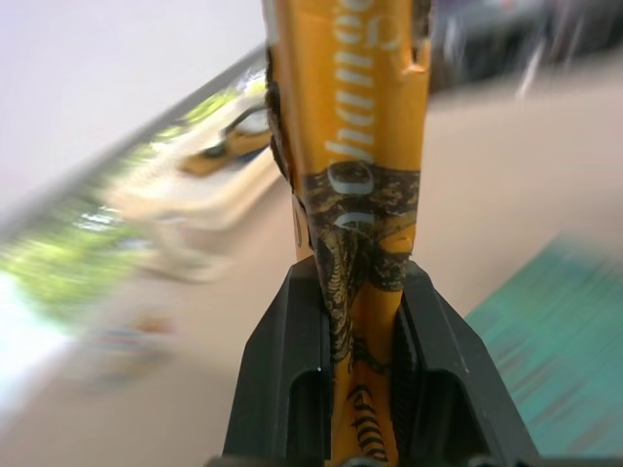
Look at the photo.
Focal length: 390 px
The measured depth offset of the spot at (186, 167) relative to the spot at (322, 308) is 56cm.
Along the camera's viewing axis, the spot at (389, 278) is 6cm out.
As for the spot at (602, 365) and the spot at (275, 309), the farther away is the spot at (602, 365).
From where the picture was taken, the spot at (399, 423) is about 7cm away.
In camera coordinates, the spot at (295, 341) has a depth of 6cm.
